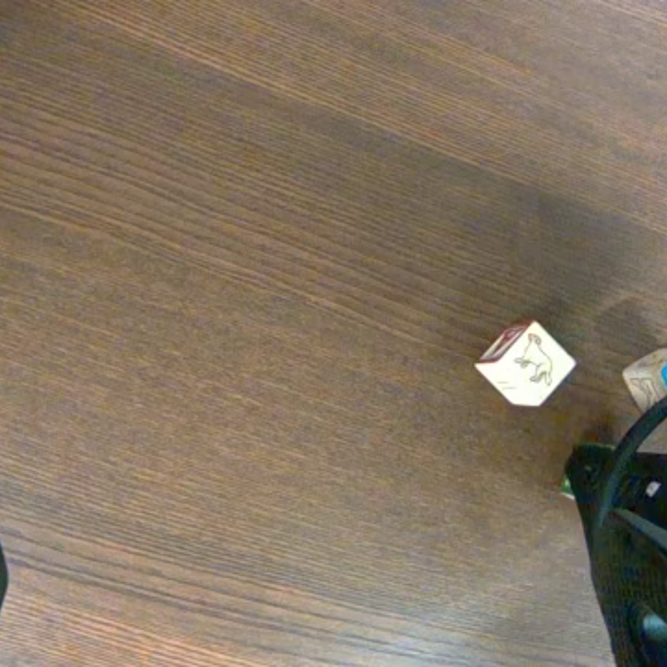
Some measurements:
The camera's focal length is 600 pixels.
**Question:** Looking at the image, is the block located at (527, 364) situated on the gripper's left or right? Use a full sentence.
**Answer:** The lateral correction needed for the block located at (527, 364) is to the right.

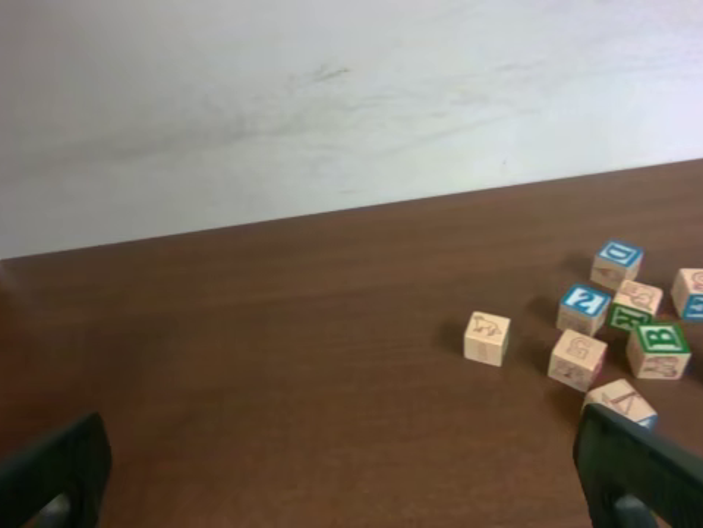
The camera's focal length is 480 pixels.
**Question:** Looking at the image, is the green-edged block located at (661, 339) situated on the gripper's left or right? Use a full sentence.
**Answer:** The lateral correction needed for the green-edged block located at (661, 339) is to the right.

